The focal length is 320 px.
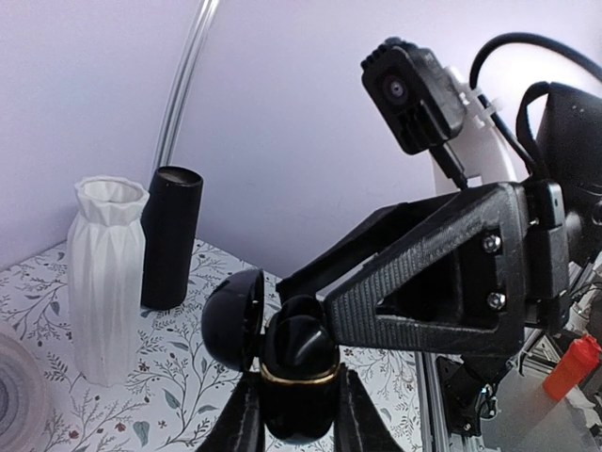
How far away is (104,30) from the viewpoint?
0.396m

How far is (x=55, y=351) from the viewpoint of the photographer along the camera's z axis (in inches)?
12.06

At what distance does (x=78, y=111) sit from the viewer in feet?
1.406

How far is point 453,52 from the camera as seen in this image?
51.8 cm

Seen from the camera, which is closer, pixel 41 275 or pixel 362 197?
pixel 41 275

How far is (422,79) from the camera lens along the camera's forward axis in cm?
12.5

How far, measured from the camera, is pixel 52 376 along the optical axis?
27.5 centimetres

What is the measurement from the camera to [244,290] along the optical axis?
90 mm

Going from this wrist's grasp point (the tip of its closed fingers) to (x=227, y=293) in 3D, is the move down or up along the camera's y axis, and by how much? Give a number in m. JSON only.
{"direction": "up", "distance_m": 0.031}

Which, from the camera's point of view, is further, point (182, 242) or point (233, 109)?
point (233, 109)

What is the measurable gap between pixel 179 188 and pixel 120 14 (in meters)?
0.340

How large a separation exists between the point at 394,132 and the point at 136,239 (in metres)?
0.234

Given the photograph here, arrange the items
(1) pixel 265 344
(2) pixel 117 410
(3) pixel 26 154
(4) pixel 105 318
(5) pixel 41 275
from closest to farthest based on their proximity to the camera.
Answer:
(1) pixel 265 344 → (4) pixel 105 318 → (2) pixel 117 410 → (3) pixel 26 154 → (5) pixel 41 275

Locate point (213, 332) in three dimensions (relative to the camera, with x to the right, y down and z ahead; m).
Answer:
(-0.024, 0.032, 0.087)

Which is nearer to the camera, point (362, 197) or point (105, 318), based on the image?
point (105, 318)

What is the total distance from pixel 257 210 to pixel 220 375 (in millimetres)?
390

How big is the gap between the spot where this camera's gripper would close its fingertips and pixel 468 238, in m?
0.073

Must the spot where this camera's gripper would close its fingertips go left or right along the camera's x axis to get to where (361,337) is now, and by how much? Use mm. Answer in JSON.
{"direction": "right", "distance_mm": 18}

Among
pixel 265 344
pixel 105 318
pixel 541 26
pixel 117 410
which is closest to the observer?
pixel 265 344

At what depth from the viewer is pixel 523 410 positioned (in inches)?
18.93

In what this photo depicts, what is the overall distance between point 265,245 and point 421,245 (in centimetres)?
64.2

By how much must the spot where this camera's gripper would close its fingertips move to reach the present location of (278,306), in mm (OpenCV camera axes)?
(-36, 107, 494)

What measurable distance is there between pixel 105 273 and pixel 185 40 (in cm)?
58.3

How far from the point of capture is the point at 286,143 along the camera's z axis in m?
0.652

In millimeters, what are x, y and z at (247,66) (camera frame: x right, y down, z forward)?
(-107, -331, 626)

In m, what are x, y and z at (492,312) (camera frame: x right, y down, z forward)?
(0.072, 0.034, 0.101)

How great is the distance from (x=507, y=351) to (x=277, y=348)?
8.7 cm
